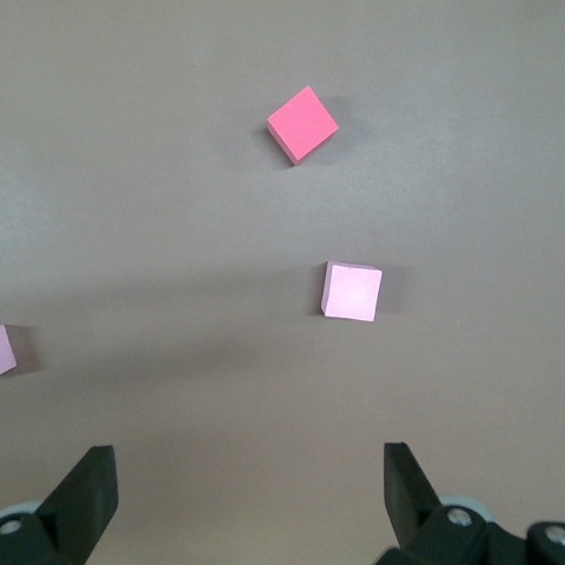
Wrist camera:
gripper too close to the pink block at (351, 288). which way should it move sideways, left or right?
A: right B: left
B
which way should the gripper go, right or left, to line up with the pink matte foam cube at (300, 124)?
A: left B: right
B
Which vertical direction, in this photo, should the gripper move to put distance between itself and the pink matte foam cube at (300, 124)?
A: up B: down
B
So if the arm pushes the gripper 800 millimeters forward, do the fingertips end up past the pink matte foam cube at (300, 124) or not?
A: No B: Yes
B
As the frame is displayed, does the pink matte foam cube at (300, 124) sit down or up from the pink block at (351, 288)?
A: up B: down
A
